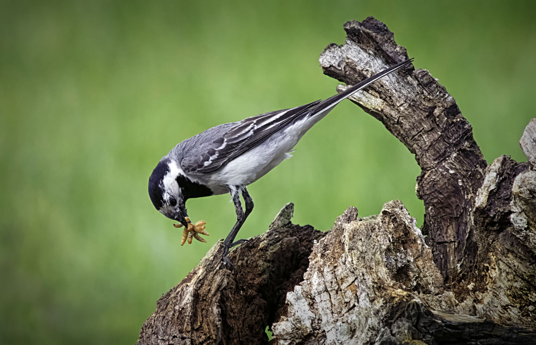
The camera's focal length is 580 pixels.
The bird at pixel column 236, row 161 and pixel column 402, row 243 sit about 10.6 cm from each other.
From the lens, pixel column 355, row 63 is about 31.4 cm away.
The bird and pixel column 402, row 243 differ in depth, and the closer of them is pixel column 402, row 243.
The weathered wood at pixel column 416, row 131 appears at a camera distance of 30.7 cm.
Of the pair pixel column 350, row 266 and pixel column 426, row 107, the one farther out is pixel column 426, row 107.
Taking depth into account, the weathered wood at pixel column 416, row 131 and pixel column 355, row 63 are 4.9 cm apart.
